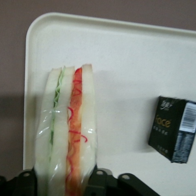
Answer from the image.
Q1. Edge to edge, how wide is the black box at (x=175, y=128)? Tell me briefly.
A1. The physical width of the black box at (x=175, y=128) comes out to 6 cm.

Q2. Depth reading at the black box at (x=175, y=128)? Tell me briefly.
A2. In this image, the depth of the black box at (x=175, y=128) is roughly 18 cm.

